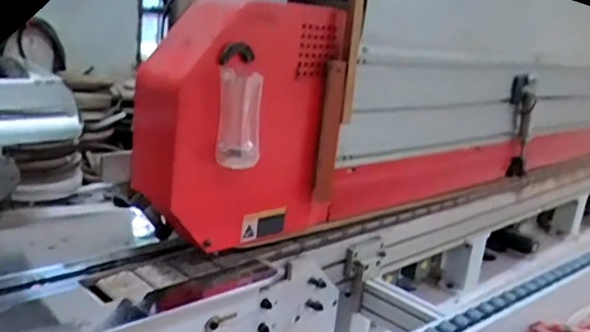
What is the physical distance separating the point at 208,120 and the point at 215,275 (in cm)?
25.0

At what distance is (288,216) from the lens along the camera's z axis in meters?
1.01

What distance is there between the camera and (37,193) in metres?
1.95

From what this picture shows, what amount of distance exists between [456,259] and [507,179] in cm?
25.2

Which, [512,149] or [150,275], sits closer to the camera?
[150,275]

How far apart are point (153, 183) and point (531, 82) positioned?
93.6 cm

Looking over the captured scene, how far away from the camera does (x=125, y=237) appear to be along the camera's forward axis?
0.94m

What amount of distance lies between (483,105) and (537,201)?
1.935 feet

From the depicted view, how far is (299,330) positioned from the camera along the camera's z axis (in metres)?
1.10

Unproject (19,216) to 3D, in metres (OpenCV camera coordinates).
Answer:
(-0.581, 0.106, 1.234)

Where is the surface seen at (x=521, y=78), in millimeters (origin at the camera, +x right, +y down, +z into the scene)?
(518, -201, 1341)

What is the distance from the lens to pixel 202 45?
2.648 feet

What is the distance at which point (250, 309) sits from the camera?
97.3 cm

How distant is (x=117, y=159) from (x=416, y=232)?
71.7cm

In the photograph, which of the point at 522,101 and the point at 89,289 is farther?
the point at 522,101

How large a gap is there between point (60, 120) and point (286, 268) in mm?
445

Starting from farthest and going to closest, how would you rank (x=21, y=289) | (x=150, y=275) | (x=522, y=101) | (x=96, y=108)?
1. (x=96, y=108)
2. (x=522, y=101)
3. (x=150, y=275)
4. (x=21, y=289)

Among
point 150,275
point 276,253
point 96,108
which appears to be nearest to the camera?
point 150,275

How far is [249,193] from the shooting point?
3.043 ft

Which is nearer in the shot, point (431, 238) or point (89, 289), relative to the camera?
point (89, 289)

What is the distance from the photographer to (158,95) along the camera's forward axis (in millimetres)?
832

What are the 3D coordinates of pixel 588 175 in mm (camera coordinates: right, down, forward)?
(995, 32, 1981)

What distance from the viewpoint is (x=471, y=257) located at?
59.76 inches
